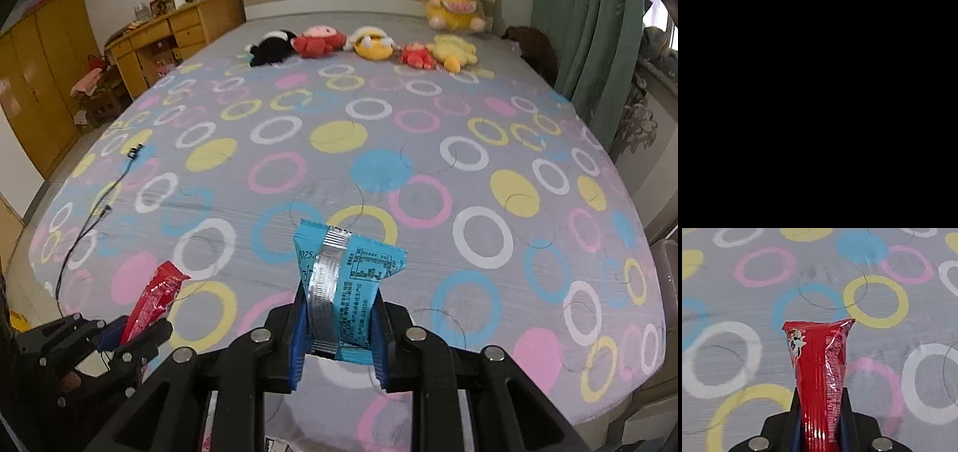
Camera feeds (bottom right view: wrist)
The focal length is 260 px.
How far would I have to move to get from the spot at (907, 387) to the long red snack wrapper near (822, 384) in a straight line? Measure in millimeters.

Roughly 204 millimetres.

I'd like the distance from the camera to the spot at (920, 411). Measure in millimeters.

Roughly 260 millimetres.

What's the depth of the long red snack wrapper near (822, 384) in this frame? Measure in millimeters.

Roughly 105 millimetres.

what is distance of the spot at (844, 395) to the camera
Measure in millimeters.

Roughly 111 millimetres.

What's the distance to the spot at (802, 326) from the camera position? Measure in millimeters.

Roughly 130 millimetres.

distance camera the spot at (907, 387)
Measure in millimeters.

Roughly 280 millimetres.

